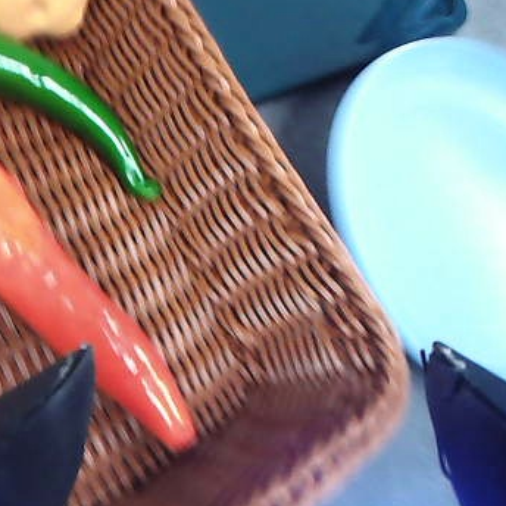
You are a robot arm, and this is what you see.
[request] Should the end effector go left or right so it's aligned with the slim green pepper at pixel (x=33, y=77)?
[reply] left
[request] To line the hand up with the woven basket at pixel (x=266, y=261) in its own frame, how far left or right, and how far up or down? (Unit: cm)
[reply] 0.2 centimeters right and 3.7 centimeters down
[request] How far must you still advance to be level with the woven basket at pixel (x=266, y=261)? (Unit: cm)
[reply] 14.1 centimeters
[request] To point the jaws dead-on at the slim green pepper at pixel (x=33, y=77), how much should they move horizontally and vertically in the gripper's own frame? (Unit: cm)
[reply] 9.2 centimeters left and 3.6 centimeters up
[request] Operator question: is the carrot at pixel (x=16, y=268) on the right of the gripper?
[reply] no
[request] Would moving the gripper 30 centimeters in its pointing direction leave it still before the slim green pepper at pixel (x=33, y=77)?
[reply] no
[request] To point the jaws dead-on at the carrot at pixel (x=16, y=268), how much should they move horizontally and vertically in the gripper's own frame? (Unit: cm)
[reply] 8.5 centimeters left and 2.1 centimeters down
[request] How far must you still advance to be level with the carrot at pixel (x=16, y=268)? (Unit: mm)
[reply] 97 millimeters
